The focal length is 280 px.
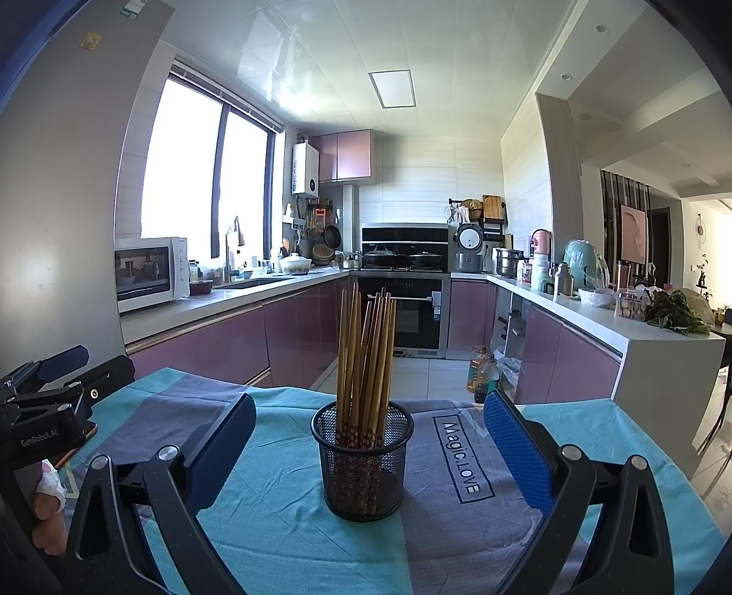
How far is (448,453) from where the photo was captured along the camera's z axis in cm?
30.4

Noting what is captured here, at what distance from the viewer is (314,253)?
9.482ft

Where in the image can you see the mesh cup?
(362, 462)

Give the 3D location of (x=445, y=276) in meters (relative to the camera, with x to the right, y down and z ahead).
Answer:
(0.678, -0.370, 2.371)

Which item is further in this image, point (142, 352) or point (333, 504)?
point (142, 352)

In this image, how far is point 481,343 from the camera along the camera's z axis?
2437 millimetres

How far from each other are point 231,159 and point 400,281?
180.8 cm

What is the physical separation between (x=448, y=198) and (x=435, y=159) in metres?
0.471

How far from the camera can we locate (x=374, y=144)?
8.454 feet

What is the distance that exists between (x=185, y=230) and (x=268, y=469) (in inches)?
68.16

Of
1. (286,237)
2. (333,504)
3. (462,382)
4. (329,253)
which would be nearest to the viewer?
(333,504)

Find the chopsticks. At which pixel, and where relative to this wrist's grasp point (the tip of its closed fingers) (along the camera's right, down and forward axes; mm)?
[366, 357], offset (-3, 2, 149)

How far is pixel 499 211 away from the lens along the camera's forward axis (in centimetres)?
252.8

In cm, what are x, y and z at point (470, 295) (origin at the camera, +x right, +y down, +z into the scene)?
(90.4, -20.0, 235.4)

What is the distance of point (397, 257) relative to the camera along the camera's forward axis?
2.619 meters

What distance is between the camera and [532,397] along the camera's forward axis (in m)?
1.119

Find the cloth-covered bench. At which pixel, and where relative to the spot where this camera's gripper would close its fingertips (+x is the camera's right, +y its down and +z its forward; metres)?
[284, 517], offset (-0.080, 0.150, 0.078)

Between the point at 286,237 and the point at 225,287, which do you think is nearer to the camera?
the point at 225,287

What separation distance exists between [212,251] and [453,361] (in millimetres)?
2210

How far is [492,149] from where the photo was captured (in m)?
2.433
